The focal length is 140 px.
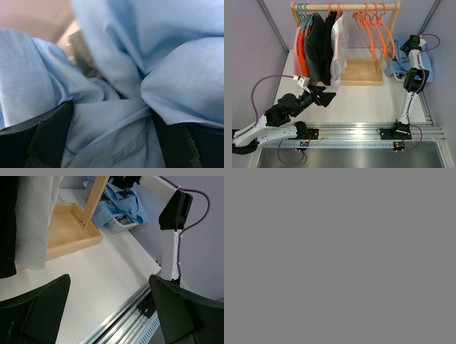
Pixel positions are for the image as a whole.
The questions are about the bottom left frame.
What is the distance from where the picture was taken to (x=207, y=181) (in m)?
0.595

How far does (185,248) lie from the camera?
753mm

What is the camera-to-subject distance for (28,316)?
74 mm

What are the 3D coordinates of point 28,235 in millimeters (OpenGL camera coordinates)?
(-141, 44, -227)

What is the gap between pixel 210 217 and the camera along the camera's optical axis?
0.632 metres

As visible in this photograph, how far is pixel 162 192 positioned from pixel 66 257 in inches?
17.42

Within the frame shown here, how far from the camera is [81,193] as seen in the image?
0.847m

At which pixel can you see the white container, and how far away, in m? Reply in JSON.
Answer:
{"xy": [115, 225], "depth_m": 0.712}

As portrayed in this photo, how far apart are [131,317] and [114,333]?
0.323 feet

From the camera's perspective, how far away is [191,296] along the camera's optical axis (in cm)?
8.8

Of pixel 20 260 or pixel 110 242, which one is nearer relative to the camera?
pixel 20 260

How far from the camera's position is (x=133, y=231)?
0.920m

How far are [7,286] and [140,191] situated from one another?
78.4cm

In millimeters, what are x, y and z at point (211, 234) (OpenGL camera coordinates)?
(478, 131, -654)

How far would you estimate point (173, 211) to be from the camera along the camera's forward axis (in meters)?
0.460

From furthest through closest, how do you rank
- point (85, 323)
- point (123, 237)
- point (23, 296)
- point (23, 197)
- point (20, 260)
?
point (123, 237) → point (85, 323) → point (20, 260) → point (23, 197) → point (23, 296)

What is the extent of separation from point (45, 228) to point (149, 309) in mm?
508

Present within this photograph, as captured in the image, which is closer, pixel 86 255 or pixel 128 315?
pixel 128 315
